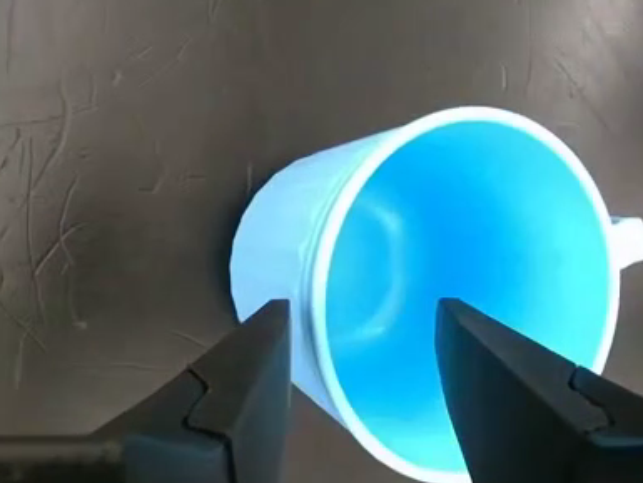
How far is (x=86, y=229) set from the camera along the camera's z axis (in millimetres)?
175

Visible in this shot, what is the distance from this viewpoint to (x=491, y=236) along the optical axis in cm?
16.7

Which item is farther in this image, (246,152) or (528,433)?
(246,152)

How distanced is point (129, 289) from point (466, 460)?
0.129 metres

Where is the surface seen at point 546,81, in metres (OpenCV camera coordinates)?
(0.107, -0.077, 0.257)

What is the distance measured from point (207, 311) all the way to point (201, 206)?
0.037m

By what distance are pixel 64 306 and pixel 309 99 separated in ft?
0.374

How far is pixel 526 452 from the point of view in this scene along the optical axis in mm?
71

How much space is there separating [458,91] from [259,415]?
0.197 metres

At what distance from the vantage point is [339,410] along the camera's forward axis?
10.6 cm

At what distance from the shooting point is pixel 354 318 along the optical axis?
0.206 meters

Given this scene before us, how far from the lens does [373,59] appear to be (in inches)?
8.57

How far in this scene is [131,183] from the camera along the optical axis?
181 millimetres

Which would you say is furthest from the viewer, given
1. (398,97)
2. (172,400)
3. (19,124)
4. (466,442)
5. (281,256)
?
(398,97)

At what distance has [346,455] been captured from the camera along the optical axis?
21.9cm

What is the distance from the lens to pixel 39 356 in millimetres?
171

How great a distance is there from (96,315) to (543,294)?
5.47 inches

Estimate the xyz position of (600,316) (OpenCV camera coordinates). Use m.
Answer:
(0.071, 0.019, 0.137)

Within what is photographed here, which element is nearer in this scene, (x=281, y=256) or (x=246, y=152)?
(x=281, y=256)

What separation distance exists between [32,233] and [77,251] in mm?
14

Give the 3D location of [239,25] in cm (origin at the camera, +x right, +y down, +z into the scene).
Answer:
(-3.0, -7.8, 19.4)

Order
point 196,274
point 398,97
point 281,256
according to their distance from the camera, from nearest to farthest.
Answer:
point 281,256
point 196,274
point 398,97

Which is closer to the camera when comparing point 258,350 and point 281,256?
point 258,350
